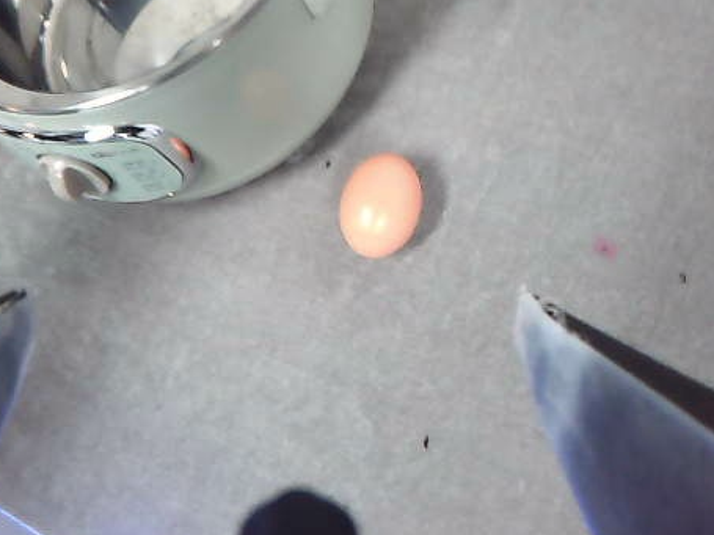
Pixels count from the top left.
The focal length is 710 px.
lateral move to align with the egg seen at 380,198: right by 0.047 metres
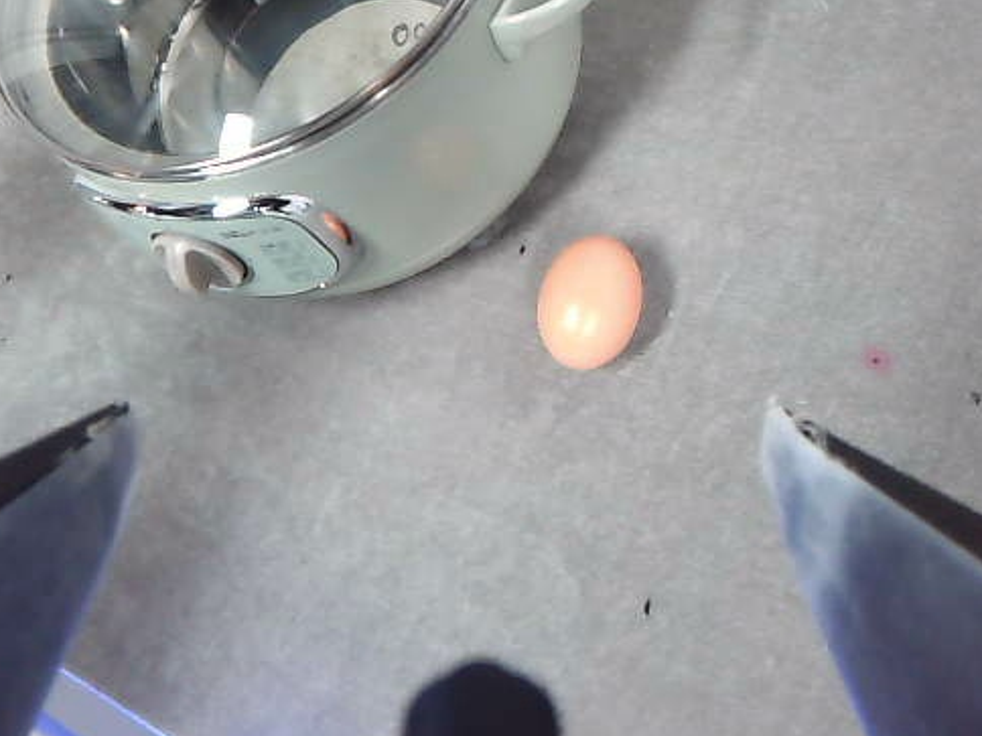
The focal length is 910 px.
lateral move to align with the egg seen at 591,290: right by 0.049 metres
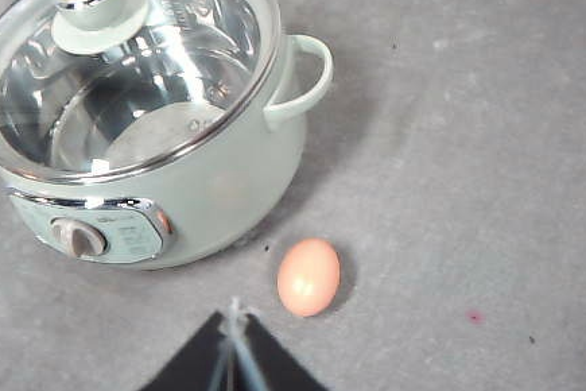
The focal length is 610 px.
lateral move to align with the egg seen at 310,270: right by 0.050 metres
